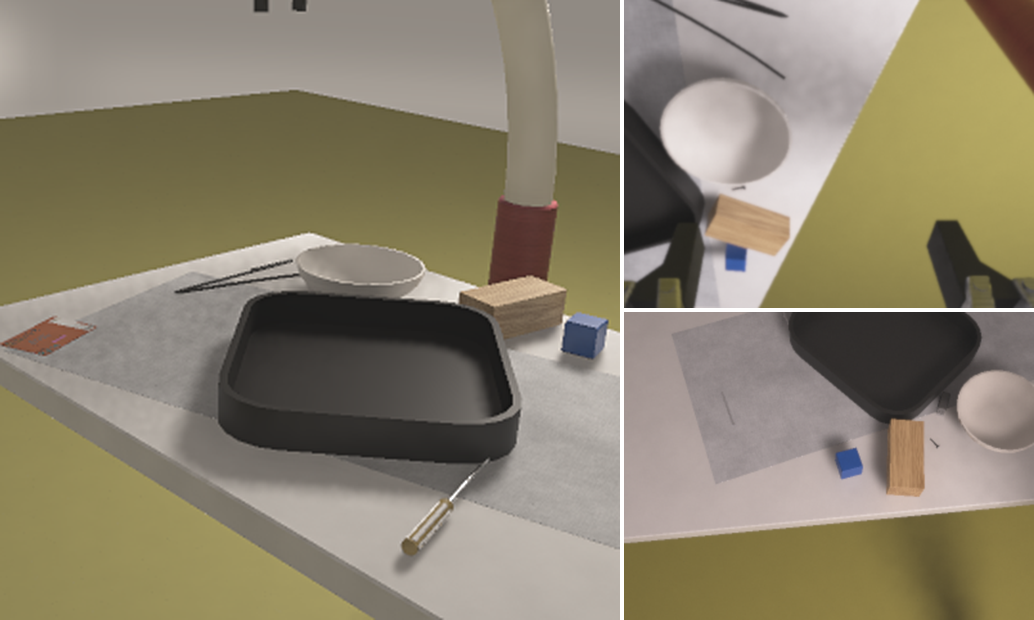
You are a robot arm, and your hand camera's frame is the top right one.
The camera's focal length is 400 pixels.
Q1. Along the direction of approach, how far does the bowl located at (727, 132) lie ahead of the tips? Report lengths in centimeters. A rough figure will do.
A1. 30 cm

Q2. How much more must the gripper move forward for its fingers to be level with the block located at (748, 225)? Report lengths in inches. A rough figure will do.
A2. 10 in

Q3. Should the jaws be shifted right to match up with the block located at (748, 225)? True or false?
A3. False

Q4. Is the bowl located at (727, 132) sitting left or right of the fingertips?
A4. Left

